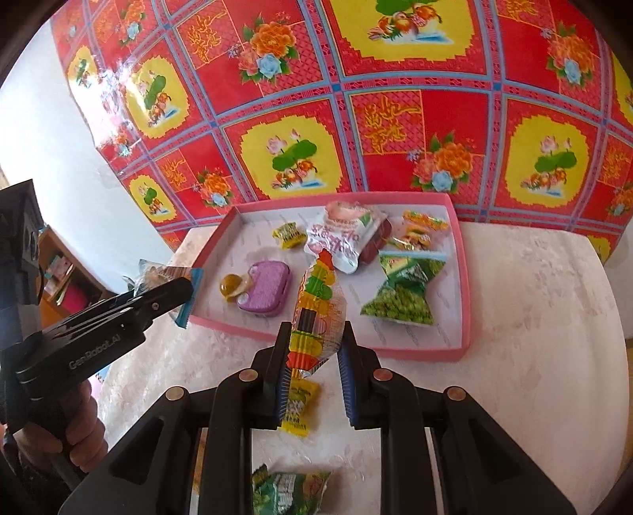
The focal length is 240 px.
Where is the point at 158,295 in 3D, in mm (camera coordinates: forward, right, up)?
(133, -104, -19)

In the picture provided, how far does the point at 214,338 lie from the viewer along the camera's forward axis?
0.227 metres

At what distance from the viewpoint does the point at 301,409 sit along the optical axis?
150 millimetres

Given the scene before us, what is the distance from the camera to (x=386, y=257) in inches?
8.02

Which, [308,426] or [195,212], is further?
[195,212]

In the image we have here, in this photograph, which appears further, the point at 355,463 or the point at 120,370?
the point at 120,370

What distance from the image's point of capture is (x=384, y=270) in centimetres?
20.3

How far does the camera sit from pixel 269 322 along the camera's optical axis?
222 millimetres

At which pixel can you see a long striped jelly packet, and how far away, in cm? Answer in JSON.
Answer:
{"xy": [317, 313], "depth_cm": 9.9}

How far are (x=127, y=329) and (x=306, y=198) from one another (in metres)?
0.242

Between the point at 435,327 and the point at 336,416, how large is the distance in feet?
0.341

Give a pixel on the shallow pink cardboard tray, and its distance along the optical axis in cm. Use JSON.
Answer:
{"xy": [463, 277], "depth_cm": 16.9}

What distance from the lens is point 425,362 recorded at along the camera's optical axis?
16.2 centimetres

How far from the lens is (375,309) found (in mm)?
186

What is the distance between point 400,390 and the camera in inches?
2.64

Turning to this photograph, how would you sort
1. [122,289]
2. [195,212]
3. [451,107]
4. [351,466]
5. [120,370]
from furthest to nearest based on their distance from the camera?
[122,289] > [195,212] > [120,370] > [451,107] > [351,466]

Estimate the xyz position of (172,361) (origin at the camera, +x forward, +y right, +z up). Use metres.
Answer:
(0.219, -0.160, -0.106)

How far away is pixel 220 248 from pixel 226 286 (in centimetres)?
8.7

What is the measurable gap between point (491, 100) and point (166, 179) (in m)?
0.430
